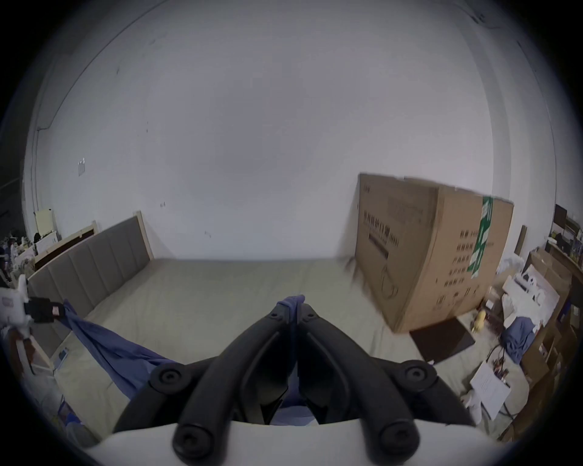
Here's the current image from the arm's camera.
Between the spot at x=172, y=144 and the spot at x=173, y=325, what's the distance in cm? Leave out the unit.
100.4
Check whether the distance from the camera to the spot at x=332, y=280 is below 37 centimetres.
no
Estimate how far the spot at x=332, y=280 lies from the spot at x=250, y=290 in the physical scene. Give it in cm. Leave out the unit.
39.6
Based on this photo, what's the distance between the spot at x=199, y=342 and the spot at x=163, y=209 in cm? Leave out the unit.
92.3
